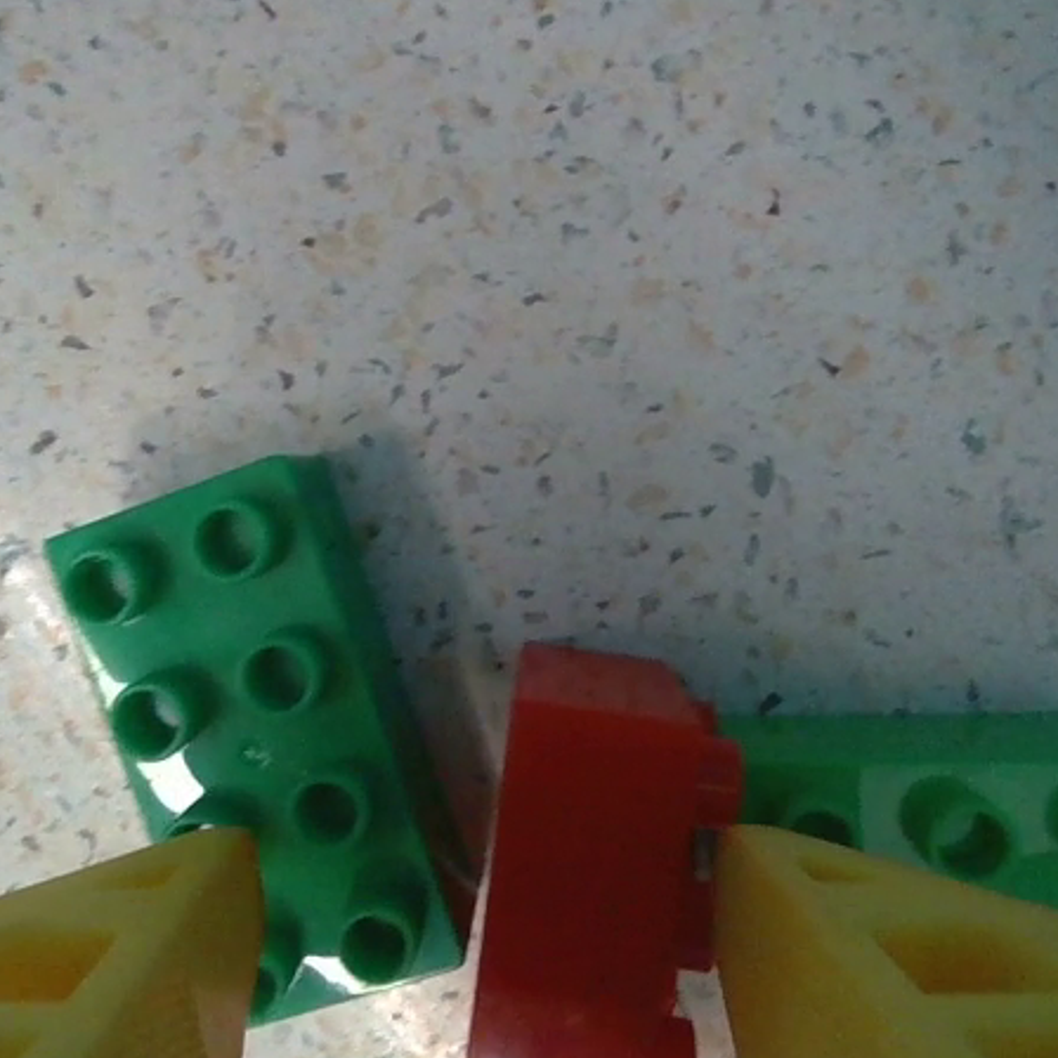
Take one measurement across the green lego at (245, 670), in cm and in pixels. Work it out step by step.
Actual size ≈ 6.0 cm
Endpoints: (180, 493), (362, 989)
Size in pixels = √((362 − 180)² + (989 − 493)²) = 528 px
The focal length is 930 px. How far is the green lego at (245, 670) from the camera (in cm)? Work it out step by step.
Depth = focal length × actual size / size in pixels = 930 × 6.0 / 528 = 10.6 cm
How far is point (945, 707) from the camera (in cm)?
11.8
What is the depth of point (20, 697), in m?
0.130
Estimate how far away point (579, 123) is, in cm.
11.7
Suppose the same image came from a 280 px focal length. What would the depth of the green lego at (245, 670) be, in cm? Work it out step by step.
Depth = focal length × actual size / size in pixels = 280 × 6.0 / 528 = 3.2 cm
